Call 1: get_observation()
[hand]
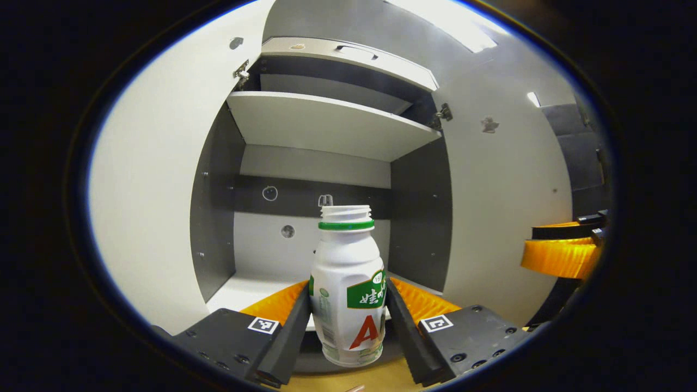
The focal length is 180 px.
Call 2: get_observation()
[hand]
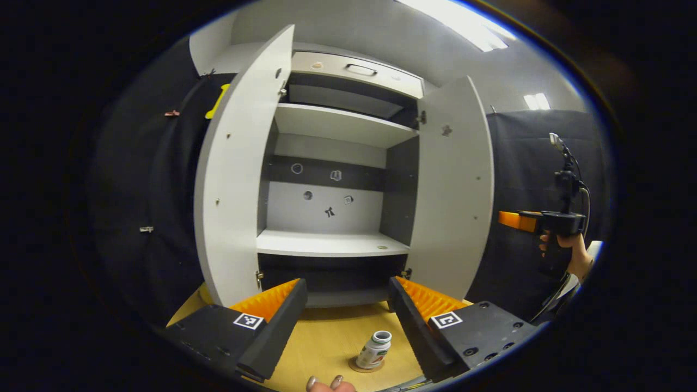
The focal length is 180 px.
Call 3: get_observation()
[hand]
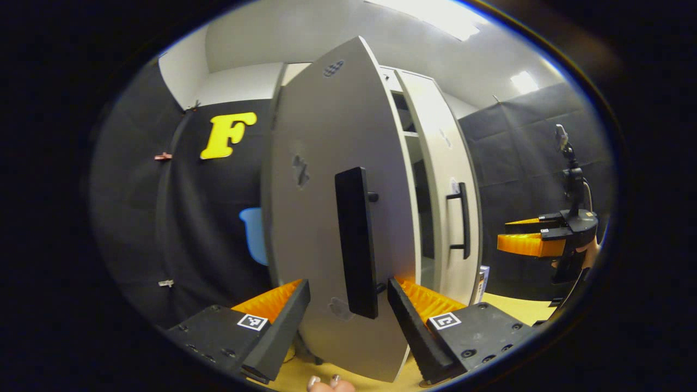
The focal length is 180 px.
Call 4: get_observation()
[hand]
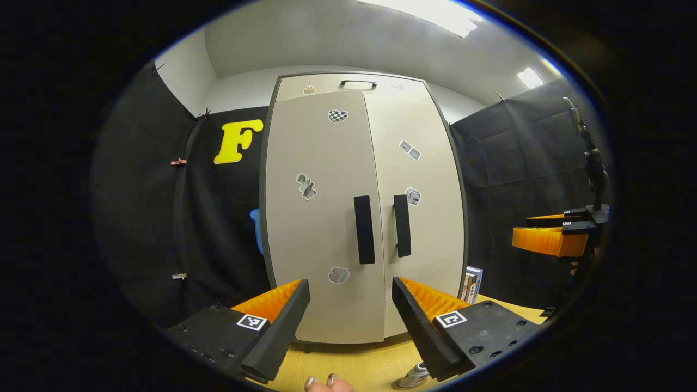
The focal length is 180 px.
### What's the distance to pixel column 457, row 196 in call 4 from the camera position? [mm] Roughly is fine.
397 mm

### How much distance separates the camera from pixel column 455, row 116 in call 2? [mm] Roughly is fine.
364 mm

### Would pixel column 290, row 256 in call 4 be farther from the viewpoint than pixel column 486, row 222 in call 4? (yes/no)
no

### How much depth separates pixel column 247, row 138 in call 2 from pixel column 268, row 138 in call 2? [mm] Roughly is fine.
211 mm

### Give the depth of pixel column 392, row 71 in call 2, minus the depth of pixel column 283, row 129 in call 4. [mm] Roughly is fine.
77 mm

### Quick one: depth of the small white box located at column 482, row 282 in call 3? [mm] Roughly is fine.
439 mm

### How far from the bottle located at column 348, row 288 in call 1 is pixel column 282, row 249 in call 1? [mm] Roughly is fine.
416 mm

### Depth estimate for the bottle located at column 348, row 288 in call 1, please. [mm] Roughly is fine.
95 mm

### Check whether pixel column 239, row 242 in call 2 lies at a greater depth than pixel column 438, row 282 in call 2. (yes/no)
no

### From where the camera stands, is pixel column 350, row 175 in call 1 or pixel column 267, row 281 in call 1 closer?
pixel column 267, row 281 in call 1

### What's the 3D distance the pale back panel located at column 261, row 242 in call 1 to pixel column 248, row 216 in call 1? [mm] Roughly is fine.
90 mm

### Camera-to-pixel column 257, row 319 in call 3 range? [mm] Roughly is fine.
60 mm

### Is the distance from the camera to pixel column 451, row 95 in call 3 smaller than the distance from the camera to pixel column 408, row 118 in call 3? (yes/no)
no

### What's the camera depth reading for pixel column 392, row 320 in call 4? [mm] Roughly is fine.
327 mm

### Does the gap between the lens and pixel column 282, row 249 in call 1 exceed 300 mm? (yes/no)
yes

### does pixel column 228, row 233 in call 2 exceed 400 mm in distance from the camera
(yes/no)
no

